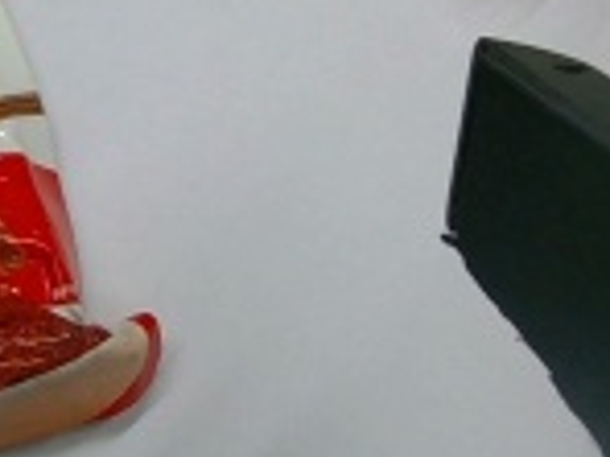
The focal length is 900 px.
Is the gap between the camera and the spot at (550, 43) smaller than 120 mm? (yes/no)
no
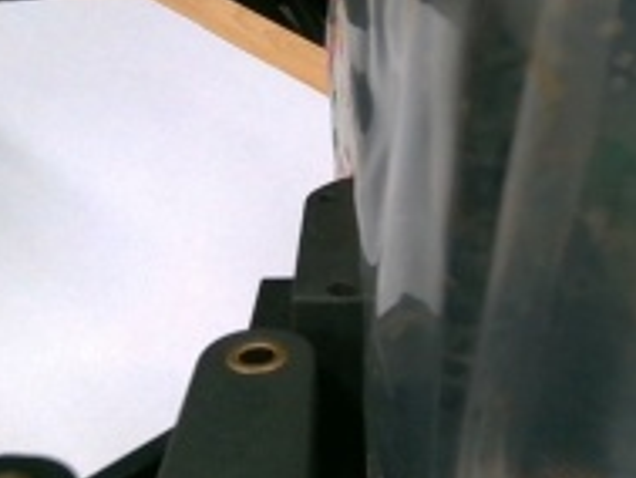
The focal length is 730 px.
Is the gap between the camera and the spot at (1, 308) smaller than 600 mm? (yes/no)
yes
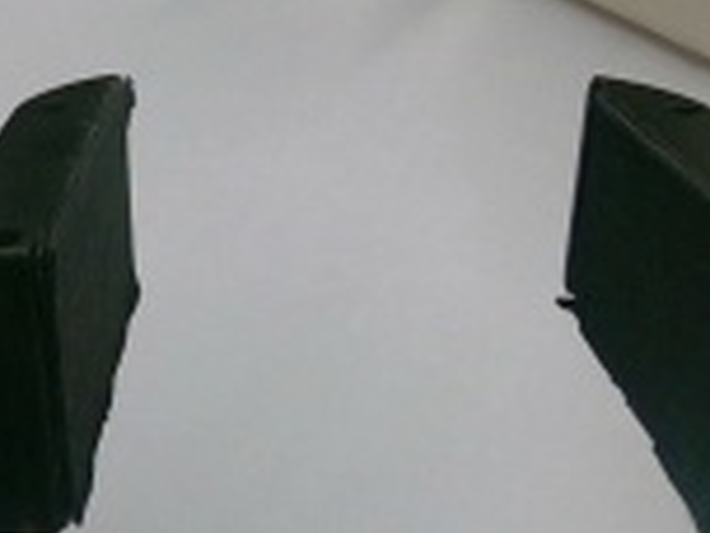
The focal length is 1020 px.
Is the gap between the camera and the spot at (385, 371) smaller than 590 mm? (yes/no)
yes
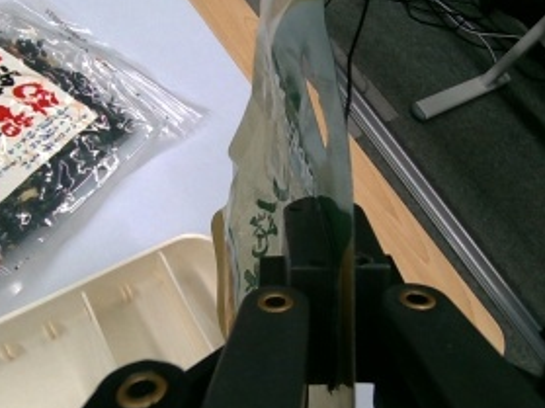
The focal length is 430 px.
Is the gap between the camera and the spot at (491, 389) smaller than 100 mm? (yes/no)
yes
